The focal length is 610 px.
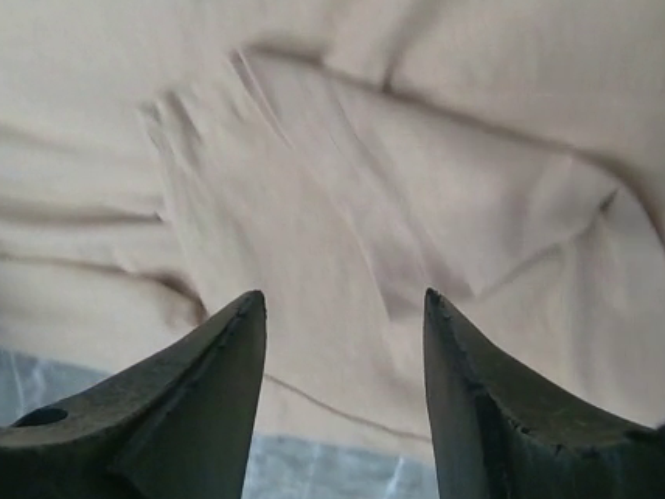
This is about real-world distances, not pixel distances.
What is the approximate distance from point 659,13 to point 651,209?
0.179 ft

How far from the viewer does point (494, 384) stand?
88mm

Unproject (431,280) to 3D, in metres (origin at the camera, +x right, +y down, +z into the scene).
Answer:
(0.037, 0.011, 0.225)

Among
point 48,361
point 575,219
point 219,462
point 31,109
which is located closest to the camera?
point 219,462

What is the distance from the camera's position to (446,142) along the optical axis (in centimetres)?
20.0

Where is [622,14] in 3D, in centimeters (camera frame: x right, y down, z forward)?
(7.8, -6.3, 15.8)

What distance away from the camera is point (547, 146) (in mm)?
183

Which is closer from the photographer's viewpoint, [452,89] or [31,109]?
[452,89]

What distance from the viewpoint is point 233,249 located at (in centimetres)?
26.5

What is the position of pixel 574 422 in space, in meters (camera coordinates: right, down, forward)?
(0.029, 0.021, 0.072)

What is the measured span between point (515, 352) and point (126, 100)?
0.193 m

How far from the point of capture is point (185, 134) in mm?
261

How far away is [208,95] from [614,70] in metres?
0.153

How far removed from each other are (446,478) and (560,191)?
0.112m

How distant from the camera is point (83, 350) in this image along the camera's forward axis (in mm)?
375

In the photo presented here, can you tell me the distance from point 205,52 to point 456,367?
0.610 feet

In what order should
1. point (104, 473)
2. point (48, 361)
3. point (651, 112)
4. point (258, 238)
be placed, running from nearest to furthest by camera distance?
point (104, 473) < point (651, 112) < point (258, 238) < point (48, 361)

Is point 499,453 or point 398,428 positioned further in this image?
point 398,428

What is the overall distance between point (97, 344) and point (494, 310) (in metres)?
0.247

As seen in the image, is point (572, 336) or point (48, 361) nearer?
point (572, 336)

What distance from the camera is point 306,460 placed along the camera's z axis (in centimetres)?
30.6

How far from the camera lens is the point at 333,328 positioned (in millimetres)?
259

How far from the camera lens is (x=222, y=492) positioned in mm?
109
